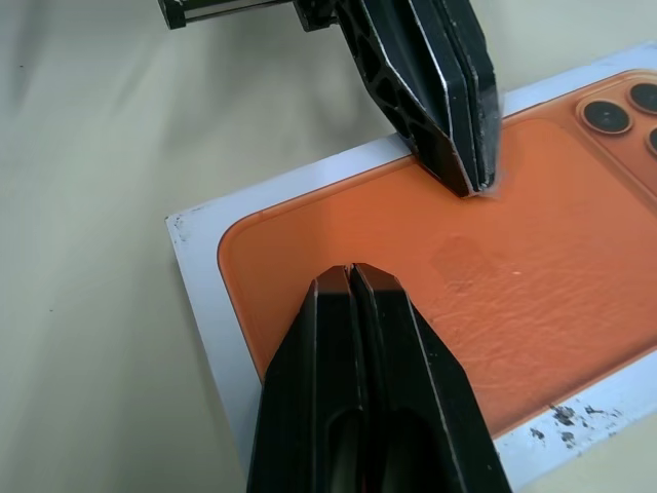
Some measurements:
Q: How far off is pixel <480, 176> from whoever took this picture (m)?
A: It's about 0.11 m away.
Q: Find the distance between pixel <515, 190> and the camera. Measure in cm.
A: The camera is 11 cm from pixel <515, 190>.
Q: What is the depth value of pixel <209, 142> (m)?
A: Around 0.16 m.
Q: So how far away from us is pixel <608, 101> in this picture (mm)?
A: Approximately 132 mm.
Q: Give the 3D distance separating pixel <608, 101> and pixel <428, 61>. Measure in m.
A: My estimate is 0.07 m.
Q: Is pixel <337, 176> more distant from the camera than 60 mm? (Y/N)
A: Y
